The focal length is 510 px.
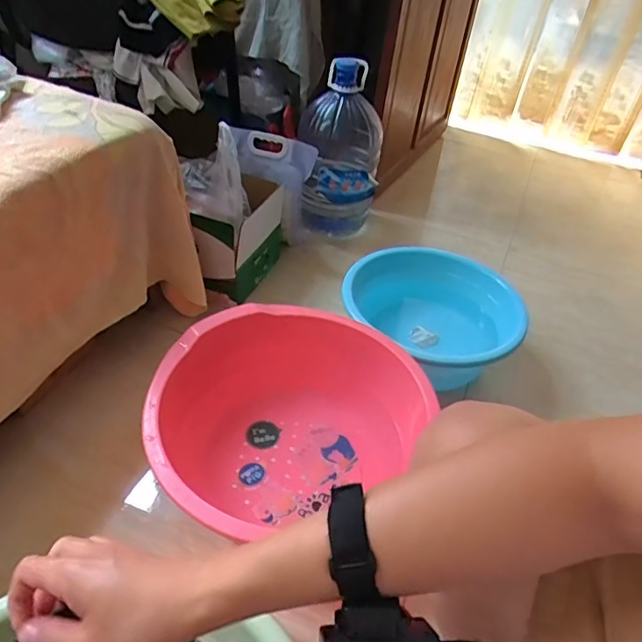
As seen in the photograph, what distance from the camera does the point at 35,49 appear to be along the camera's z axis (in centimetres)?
140.5

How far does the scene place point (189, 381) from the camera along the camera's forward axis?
3.122 ft

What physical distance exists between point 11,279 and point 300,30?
3.975 feet

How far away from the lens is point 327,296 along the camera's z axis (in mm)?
1454

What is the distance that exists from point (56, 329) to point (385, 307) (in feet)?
2.456

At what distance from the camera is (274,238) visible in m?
1.458

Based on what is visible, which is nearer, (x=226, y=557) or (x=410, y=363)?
(x=226, y=557)

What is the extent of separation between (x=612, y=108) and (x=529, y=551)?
2489 mm

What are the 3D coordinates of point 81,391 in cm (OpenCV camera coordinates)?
(-51.6, 15.2, 109.3)

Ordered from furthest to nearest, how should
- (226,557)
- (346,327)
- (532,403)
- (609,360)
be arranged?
(609,360) → (532,403) → (346,327) → (226,557)

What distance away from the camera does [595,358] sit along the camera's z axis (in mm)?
1301

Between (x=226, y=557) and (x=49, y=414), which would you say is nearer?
(x=226, y=557)

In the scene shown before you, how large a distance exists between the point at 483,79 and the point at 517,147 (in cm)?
35.4

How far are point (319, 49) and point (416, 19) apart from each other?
0.371m

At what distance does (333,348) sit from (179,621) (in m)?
0.712

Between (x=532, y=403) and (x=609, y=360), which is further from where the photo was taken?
(x=609, y=360)

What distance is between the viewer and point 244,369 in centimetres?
99.9

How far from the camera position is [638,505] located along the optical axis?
0.271 meters

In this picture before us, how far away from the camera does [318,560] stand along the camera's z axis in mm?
307

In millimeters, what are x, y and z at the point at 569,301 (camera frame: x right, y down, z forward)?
(704, -56, 1438)

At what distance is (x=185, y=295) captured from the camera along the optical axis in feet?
3.986

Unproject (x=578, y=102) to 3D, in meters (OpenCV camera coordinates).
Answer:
(1.171, -0.995, 2.311)

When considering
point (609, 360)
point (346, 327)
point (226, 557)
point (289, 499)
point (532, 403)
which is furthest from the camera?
point (609, 360)
